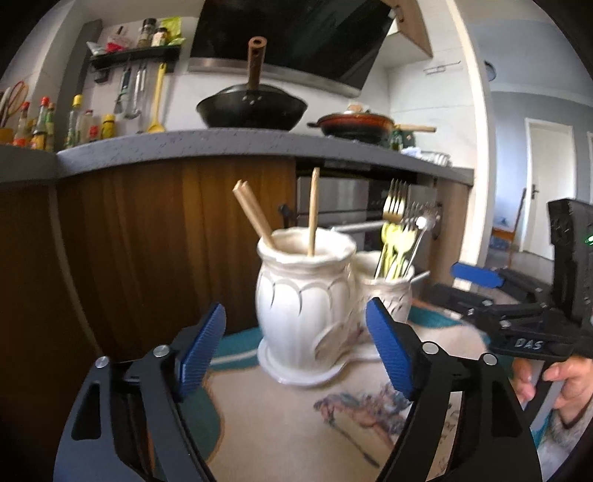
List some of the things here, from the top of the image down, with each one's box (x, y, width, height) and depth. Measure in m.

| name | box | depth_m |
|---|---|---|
| black wok | [196, 37, 111, 94] | 0.513 |
| yellow spoon | [146, 63, 20, 70] | 0.676 |
| silver fork | [374, 179, 26, 100] | 0.295 |
| silver fork | [402, 207, 34, 71] | 0.229 |
| yellow spoon | [381, 223, 22, 52] | 0.262 |
| white ceramic utensil holder | [255, 227, 105, 159] | 0.172 |
| yellow spoon | [385, 227, 31, 53] | 0.250 |
| white ceramic utensil holder | [351, 251, 63, 109] | 0.209 |

